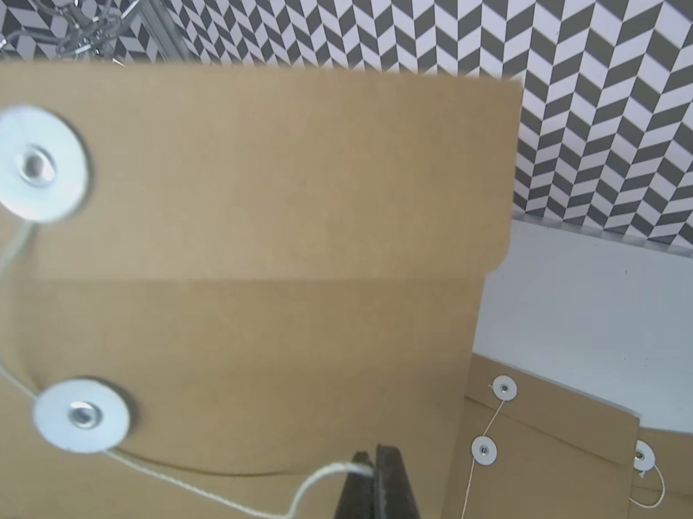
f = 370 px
closer to viewer the surface at (242, 197) vs the surface at (666, 289) - the surface at (242, 197)
sensor-to-surface at (653, 405) distance - 35.7 centimetres
the surface at (107, 5) camera depth - 54.5 centimetres
nearest pick (the surface at (166, 31), the surface at (535, 274)) - the surface at (535, 274)
the surface at (223, 122) range from camera - 7.6 centimetres
d(the surface at (242, 197), the surface at (653, 405)) - 44.7 centimetres
the surface at (535, 274) to the surface at (107, 5) straight line - 69.6 centimetres
